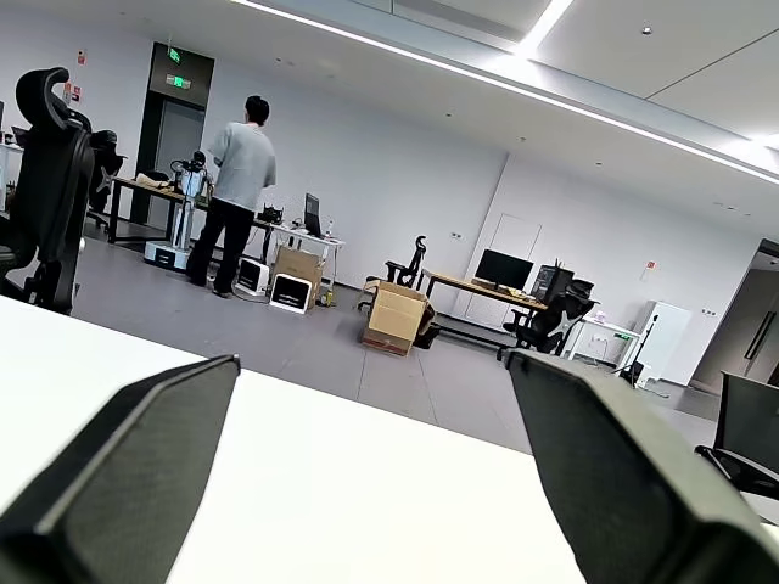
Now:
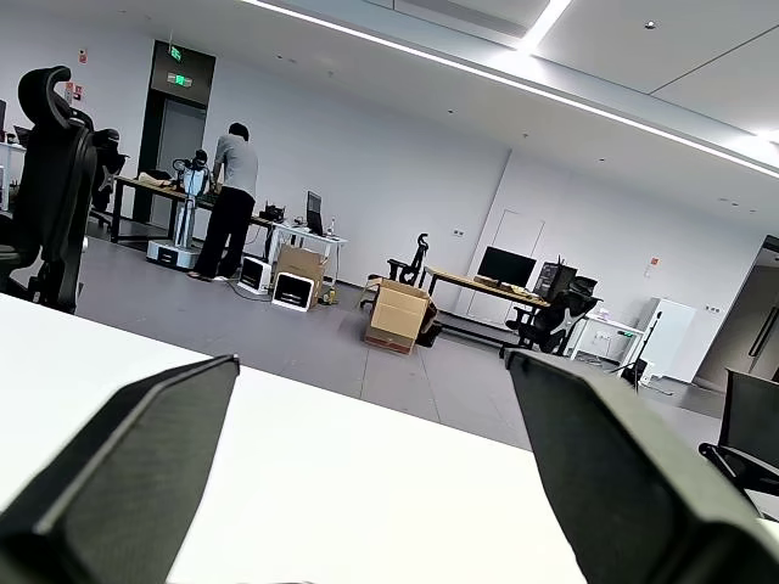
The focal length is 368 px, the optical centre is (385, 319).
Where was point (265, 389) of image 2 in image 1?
[264, 390]
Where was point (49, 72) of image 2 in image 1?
[47, 73]
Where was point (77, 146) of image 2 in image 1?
[74, 147]
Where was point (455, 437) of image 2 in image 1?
[453, 439]
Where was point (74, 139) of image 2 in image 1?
[72, 140]
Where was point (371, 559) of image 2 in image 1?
[370, 560]
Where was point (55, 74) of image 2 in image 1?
[53, 76]
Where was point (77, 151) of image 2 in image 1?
[74, 152]
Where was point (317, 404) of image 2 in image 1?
[315, 406]
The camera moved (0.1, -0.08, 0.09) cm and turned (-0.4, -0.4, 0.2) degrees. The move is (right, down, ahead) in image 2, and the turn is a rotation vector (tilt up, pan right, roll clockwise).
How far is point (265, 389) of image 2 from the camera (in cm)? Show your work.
Match in image 1: (264, 390)
Lens distortion: small
Corrected for the turn = (264, 390) rotated by (0.4, 0.4, -0.2) degrees = (267, 388)
Parallax in x = 267 − 265 = 2 px, too small to triangulate
Depth by eye ≈ 44.3 cm
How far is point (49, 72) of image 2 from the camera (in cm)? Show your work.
Match in image 1: (47, 73)
Lens distortion: small
Corrected for the turn = (47, 73) rotated by (0.4, 0.4, -0.2) degrees = (49, 72)
Parallax in x = 49 − 49 = 0 px, too small to triangulate
Depth by eye ≈ 87.7 cm
